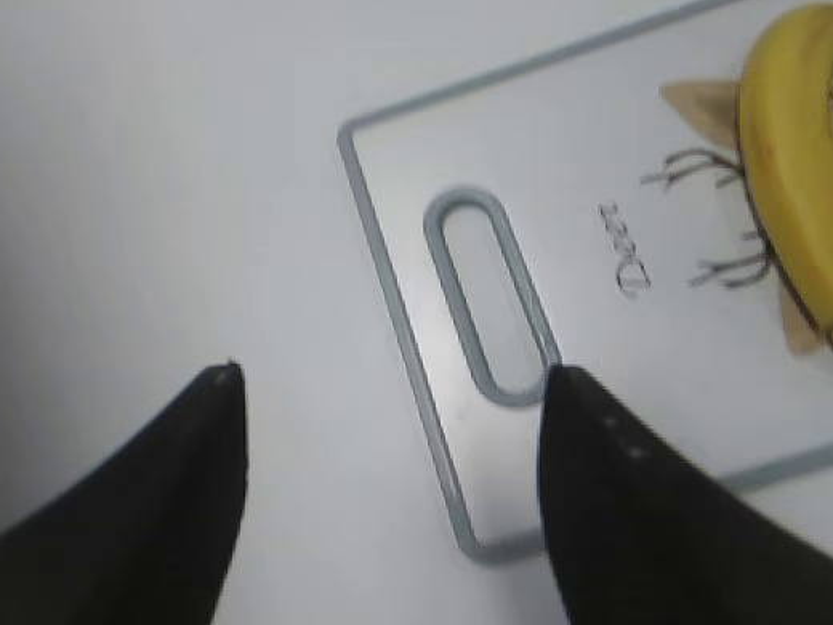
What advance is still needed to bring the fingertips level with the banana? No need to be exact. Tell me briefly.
204mm more.
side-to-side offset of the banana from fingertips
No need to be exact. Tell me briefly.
My estimate is 168mm to the right.
